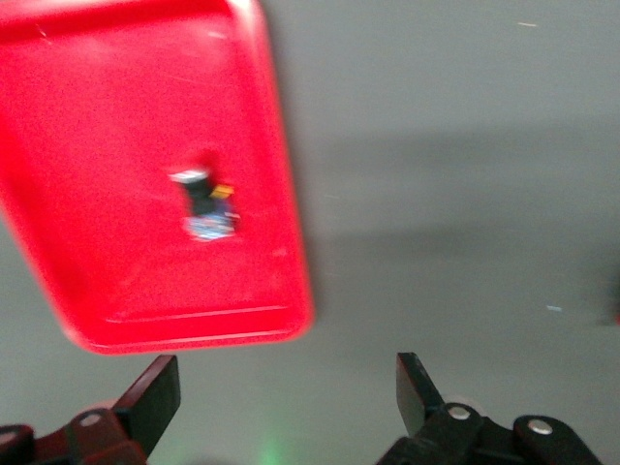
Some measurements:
### Which is the more distant of the spot at (272, 254) and the button at (205, 205)? Reply in plain English.
The spot at (272, 254).

### what depth is the spot at (422, 449) at
(Unit: cm) Reply in plain English.
Maybe 8.4 centimetres.

### Between the spot at (191, 343) and the spot at (604, 383), how far is it in cm? Reply in plain English.
Straight line: 49.6 centimetres.

### Of the spot at (220, 166) and the spot at (604, 383), which has the smaller depth? Reply in plain English.
It's the spot at (220, 166).

### How far does the camera sit from the spot at (191, 343) in cm? Reply in plain English.
About 40.8 centimetres from the camera.

### distance the button at (205, 205) and the spot at (586, 290)
(Unit: cm) Reply in plain English.
roughly 40.4 centimetres

### Depth reading at the spot at (342, 338) in cm? Reply in plain English.
It's roughly 43.6 centimetres from the lens.

